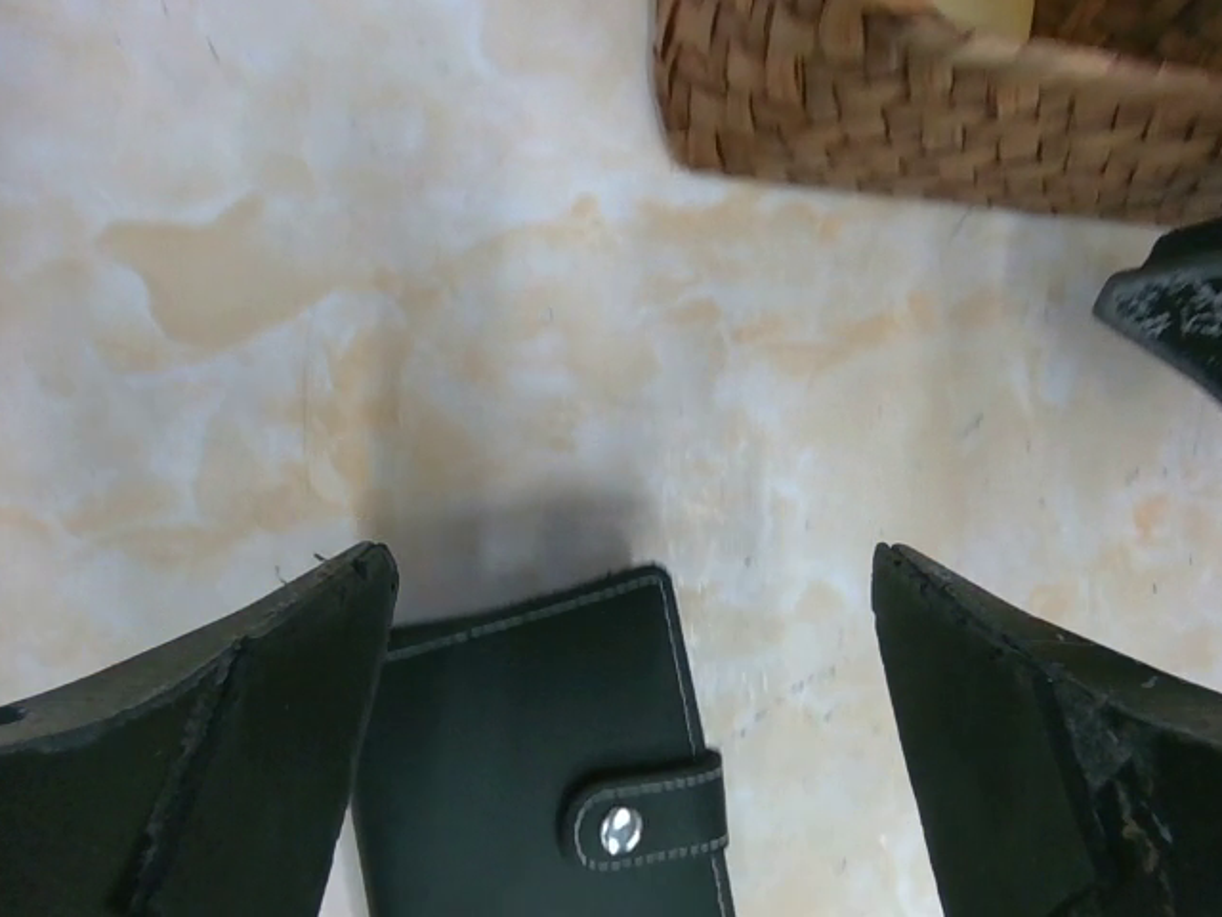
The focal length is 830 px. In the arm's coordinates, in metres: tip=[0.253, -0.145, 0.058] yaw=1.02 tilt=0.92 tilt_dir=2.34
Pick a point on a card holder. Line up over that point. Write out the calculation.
Card holder: at (541, 768)
Going straight down, the gripper lands at: (572, 543)
Gap right in the image ~ -0.010 m
Gap up in the image ~ -0.046 m
Image right, in the arm's axes = (cos(yaw), sin(yaw)) = (cos(1.02), sin(1.02)) = (0.523, 0.852)
Image up, in the arm's axes = (-sin(yaw), cos(yaw)) = (-0.852, 0.523)
Move = gap right * image right + gap up * image up = -0.010 * (0.523, 0.852) + (-0.046) * (-0.852, 0.523) = (0.034, -0.033) m
Goal = tip + move = (0.253, -0.145) + (0.034, -0.033) = (0.287, -0.178) m
Distance to move = sqrt(0.034**2 + (-0.033)**2) = 0.047 m
Lined up to begin with (within 0.02 m)? 0.047 >= 0.02, so no
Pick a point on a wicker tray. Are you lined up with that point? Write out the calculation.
Wicker tray: at (1175, 109)
Going straight down, the gripper lands at: (572, 543)
Gap right in the image ~ 0.096 m
Gap up in the image ~ 0.083 m
Image right, in the arm's axes = (cos(yaw), sin(yaw)) = (cos(1.02), sin(1.02)) = (0.523, 0.852)
Image up, in the arm's axes = (-sin(yaw), cos(yaw)) = (-0.852, 0.523)
Move = gap right * image right + gap up * image up = 0.096 * (0.523, 0.852) + 0.083 * (-0.852, 0.523) = (-0.021, 0.125) m
Goal = tip + move = (0.253, -0.145) + (-0.021, 0.125) = (0.232, -0.020) m
Distance to move = sqrt((-0.021)**2 + 0.125**2) = 0.127 m
Lined up (within 0.02 m)? 0.127 >= 0.02, so no
